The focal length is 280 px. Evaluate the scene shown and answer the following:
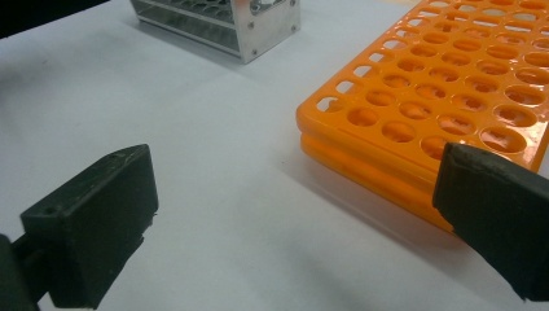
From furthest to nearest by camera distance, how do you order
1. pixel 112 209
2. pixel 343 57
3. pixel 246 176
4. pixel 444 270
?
pixel 343 57, pixel 246 176, pixel 444 270, pixel 112 209

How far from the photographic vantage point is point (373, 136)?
156 mm

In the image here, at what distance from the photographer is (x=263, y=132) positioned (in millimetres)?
239

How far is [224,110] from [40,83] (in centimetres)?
24.9

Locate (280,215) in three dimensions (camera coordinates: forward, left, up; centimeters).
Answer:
(18.4, -0.4, -3.9)

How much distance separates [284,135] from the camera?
0.23 m

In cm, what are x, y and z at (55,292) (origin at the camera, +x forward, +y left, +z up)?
(5.9, 4.6, -2.9)

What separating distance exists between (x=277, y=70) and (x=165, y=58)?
149 millimetres

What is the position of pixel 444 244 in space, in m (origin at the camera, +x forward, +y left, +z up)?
(0.161, -0.098, -0.051)

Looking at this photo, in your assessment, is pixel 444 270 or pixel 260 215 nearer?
pixel 444 270

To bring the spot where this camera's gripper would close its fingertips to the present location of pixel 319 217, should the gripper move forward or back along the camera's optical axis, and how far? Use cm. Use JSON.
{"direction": "forward", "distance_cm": 6.8}

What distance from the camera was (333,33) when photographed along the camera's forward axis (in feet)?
1.14

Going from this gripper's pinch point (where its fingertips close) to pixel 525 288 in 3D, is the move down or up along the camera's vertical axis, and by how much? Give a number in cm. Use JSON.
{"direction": "down", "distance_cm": 2.2}

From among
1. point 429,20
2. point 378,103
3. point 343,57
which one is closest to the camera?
point 378,103

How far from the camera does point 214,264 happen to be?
0.544 feet

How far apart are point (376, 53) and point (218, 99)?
0.489ft

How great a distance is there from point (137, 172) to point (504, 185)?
91 millimetres

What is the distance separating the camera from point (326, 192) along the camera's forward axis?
193mm

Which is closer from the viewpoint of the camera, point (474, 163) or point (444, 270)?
point (474, 163)

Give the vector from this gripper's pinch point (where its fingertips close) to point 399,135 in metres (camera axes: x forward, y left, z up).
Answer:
(0.045, -0.062, 0.018)

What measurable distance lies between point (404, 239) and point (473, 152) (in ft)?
0.36

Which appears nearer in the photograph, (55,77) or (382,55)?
(382,55)

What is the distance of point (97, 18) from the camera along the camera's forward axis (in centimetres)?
46.5

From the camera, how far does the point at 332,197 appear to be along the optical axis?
190mm

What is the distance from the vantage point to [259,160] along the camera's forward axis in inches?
8.62

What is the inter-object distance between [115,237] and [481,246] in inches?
3.58

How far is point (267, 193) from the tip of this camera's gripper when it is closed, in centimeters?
8.8
